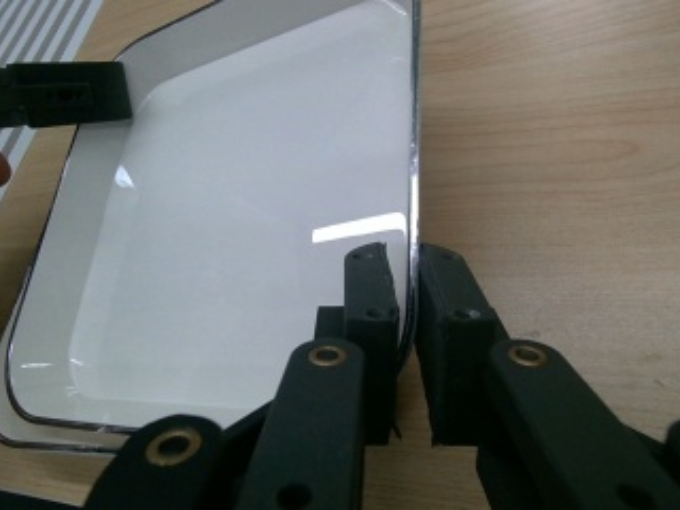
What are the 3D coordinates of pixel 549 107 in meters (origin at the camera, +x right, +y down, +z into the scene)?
(0.074, -0.052, 0.160)

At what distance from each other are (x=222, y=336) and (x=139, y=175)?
3.54 inches

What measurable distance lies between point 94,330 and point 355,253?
5.32 inches

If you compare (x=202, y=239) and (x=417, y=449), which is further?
(x=202, y=239)

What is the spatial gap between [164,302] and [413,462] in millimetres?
105

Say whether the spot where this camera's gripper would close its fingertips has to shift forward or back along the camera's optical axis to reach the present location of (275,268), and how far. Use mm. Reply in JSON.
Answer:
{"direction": "forward", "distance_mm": 41}

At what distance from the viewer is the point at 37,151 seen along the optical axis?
11.14 inches

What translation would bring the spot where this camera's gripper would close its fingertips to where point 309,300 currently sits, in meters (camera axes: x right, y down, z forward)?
(-0.023, 0.007, 0.027)

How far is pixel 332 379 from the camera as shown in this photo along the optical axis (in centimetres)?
6.3

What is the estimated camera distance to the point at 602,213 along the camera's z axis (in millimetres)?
136

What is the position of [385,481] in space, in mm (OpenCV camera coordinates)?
(13, 62, 126)

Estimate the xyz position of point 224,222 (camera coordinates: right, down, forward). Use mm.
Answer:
(-42, -12, 172)

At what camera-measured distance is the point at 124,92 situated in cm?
20.3

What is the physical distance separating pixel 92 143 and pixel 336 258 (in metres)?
0.135

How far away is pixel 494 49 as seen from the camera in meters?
0.182

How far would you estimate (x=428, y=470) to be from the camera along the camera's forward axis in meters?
0.123

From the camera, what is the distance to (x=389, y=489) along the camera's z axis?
125 millimetres

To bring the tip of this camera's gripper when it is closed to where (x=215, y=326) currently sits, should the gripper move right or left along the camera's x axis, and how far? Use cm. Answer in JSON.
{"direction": "left", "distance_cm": 5.6}

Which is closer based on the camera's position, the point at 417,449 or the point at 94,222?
the point at 417,449

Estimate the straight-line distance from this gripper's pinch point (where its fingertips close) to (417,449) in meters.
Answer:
0.050

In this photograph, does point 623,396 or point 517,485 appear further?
point 623,396

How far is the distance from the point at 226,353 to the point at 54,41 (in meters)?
0.325

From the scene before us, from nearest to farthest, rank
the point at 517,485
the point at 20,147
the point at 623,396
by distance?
1. the point at 517,485
2. the point at 623,396
3. the point at 20,147

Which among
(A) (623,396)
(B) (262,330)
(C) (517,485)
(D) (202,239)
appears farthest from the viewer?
(D) (202,239)

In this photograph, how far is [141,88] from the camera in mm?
208

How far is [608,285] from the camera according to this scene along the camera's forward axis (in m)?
0.126

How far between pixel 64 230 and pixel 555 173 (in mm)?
192
